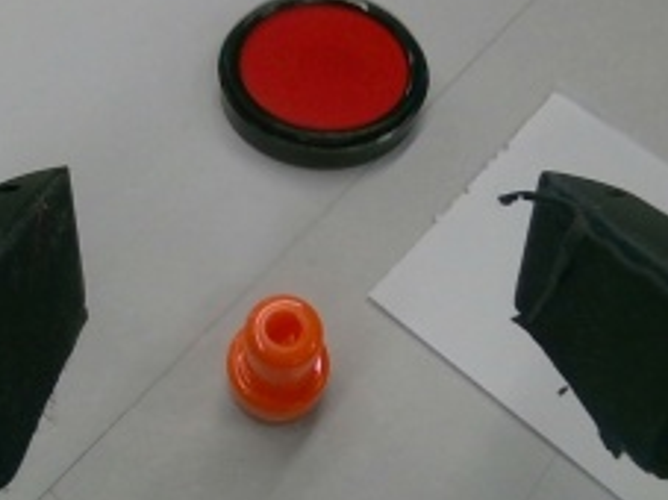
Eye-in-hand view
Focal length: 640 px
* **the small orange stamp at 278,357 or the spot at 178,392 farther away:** The spot at 178,392
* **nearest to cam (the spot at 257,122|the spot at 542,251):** The spot at 542,251
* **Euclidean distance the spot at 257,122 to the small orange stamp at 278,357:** 87 millimeters
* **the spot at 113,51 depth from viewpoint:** 220 millimeters
